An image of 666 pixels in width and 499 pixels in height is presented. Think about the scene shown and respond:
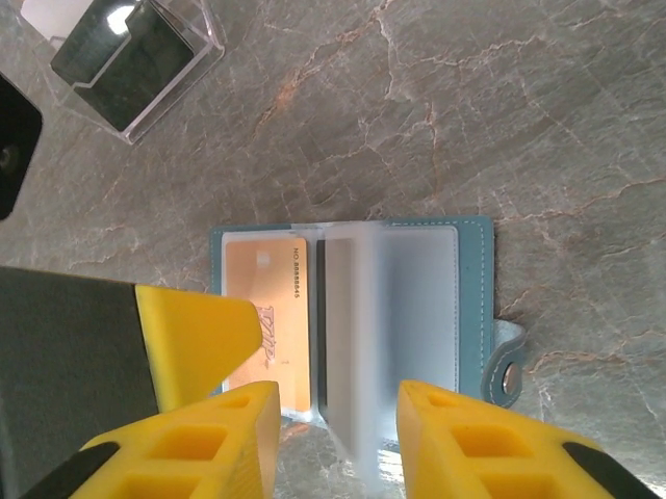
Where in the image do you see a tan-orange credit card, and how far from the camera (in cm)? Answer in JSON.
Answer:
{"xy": [265, 274], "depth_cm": 21.3}

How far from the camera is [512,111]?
0.528 feet

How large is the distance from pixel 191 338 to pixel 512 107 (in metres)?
0.145

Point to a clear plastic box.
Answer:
(136, 62)

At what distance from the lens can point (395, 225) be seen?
0.593 ft

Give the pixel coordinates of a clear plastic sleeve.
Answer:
[359,344]

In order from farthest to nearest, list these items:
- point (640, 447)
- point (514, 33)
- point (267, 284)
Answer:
point (267, 284) > point (514, 33) > point (640, 447)

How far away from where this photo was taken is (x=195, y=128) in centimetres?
25.7

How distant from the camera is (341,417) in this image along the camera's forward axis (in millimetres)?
191

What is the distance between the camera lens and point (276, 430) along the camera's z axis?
89 mm

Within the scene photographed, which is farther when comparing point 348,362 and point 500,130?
point 348,362

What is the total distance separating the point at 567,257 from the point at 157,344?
5.57 inches

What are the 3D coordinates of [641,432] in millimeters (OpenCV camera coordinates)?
(105, 65, 140)

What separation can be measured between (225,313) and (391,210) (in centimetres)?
9.7

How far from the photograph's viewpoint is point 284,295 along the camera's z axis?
0.207 m

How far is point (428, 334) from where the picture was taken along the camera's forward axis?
0.169m

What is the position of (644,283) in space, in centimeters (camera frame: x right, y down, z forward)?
(10.6, 1.3, 13.9)

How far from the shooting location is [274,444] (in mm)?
86

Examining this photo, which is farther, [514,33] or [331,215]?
[331,215]

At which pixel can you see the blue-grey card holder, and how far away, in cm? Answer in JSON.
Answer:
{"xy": [476, 301], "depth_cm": 16.2}

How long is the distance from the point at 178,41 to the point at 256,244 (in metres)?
0.131
